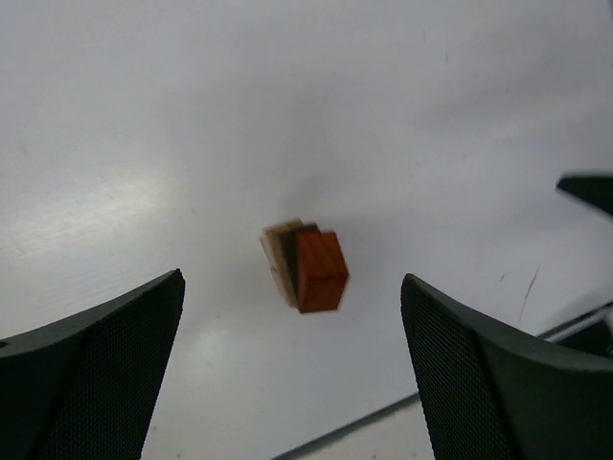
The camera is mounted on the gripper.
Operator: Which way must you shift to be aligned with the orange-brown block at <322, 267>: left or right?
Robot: right
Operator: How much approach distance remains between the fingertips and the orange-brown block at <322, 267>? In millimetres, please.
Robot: 62 mm
